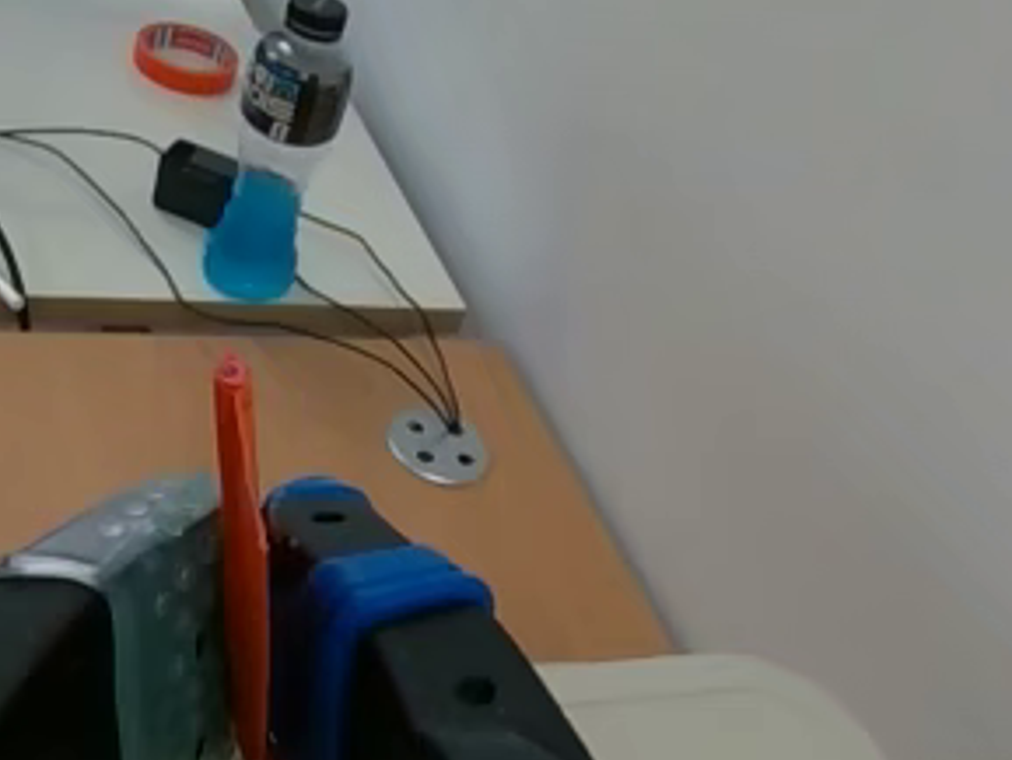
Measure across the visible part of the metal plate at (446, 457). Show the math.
Real span ≈ 7.2 cm
Edge pixels: (389, 430), (487, 468)
Apparent span = √((487 − 389)² + (468 − 430)²) = 105 px
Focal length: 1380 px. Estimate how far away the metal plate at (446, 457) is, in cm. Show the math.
Distance from the camera = focal length × real span ÷ apparent span = 1380 × 7.2 ÷ 105 = 94.6 cm
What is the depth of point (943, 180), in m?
0.669
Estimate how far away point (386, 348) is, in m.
1.013
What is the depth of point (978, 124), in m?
0.648
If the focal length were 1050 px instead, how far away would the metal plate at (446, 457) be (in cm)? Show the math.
Distance from the camera = focal length × real span ÷ apparent span = 1050 × 7.2 ÷ 105 = 72.0 cm
